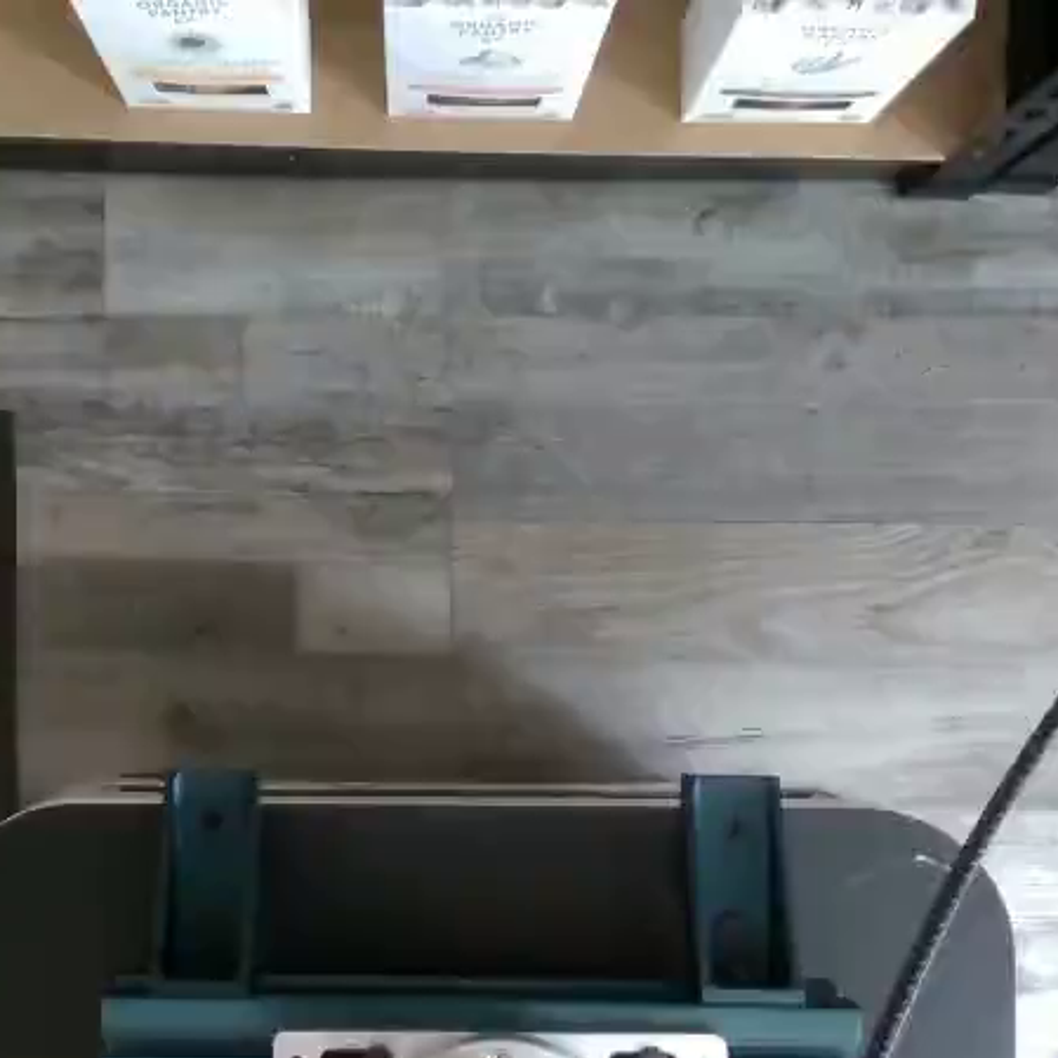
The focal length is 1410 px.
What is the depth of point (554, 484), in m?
0.991
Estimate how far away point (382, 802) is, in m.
0.669
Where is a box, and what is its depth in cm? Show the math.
Location: (762, 60)
Endpoints: (684, 61), (929, 61)
Size in pixels = 929 - 684 = 245 px
Actual size ≈ 14.6 cm
Depth = focal length * actual size / size in pixels = 1410 * 14.6 / 245 = 84.0 cm
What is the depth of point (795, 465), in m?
0.987
